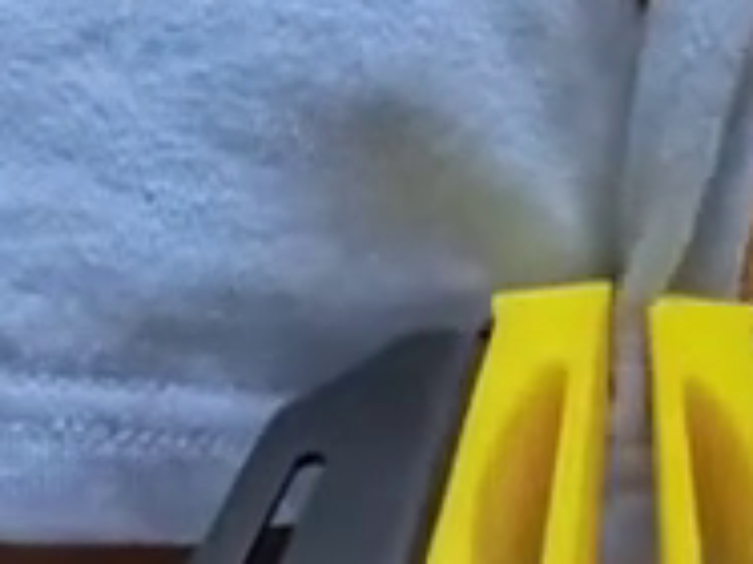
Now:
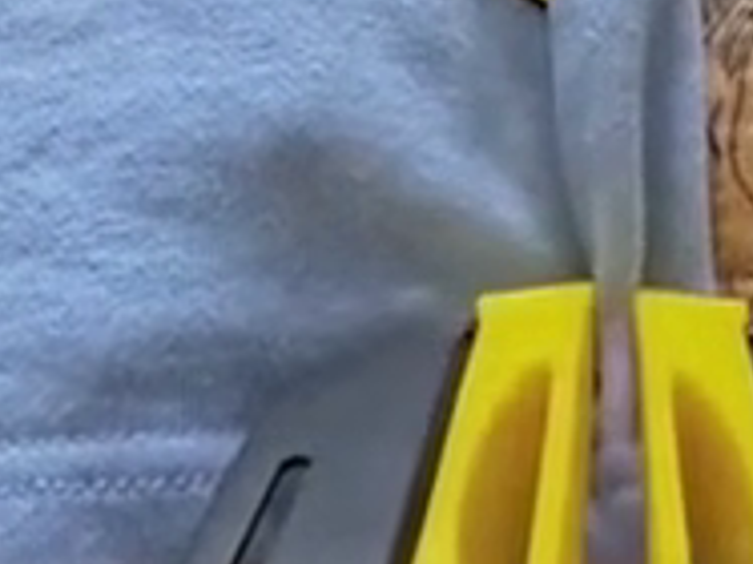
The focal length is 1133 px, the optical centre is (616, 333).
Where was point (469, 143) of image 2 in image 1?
[544, 127]
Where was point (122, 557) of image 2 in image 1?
[135, 516]
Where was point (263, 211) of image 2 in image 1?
[339, 168]
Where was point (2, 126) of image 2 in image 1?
out of view
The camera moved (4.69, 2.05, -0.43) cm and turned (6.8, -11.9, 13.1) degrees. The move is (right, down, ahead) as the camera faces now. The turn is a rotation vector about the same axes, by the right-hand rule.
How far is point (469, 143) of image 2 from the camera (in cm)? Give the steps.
Same point in image 1: (544, 127)
Lens distortion: small
With the camera's turn undone = (544, 127) rotated by (-6.8, 11.9, -13.1) degrees = (749, 257)
Disparity in x = 749 - 469 = 280 px
Pixels from centre = 749 - 616 = 133 px
Depth = (focal length * move right - pixels from centre * move ahead) / disparity = (1133 * 4.69 - 133 * (-0.43)) / 280 = (5313.77 - (-57.19)) / 280 = 5370.96 / 280 = 19.2 cm
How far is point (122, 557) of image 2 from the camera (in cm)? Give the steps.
Same point in image 1: (135, 516)
Lens distortion: too large to triangulate
Depth by eye: about 15.5 cm
